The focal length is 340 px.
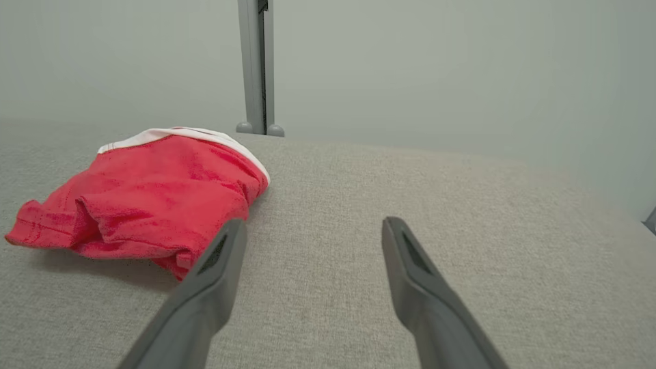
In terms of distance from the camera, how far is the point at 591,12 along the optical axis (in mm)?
627

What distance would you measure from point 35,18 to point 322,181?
791 millimetres

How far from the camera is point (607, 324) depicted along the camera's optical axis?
22.7 cm

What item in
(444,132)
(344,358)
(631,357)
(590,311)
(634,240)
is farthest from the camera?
(444,132)

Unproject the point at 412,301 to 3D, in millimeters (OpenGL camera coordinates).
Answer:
(21, -29, -85)

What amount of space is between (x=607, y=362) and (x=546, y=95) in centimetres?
64.4

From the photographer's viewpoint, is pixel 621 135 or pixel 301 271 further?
pixel 621 135

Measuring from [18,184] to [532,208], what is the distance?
48.4 centimetres

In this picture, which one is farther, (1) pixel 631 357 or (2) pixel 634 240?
(2) pixel 634 240

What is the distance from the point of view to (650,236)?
1.079 feet

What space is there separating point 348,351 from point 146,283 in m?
0.132

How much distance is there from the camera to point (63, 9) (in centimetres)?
66.9

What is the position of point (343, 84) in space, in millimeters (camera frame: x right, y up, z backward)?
(30, 210, -721)

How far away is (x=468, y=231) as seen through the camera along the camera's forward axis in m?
0.293

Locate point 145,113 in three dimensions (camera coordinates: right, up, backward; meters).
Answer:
(-0.434, 0.168, -0.781)

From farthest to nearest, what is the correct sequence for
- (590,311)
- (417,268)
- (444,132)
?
(444,132), (590,311), (417,268)

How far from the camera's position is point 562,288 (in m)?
0.250

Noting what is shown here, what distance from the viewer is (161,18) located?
0.671m

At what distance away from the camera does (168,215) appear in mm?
193

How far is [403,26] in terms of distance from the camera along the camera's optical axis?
657 mm

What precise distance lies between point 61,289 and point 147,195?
79mm

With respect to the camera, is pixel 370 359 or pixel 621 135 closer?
pixel 370 359
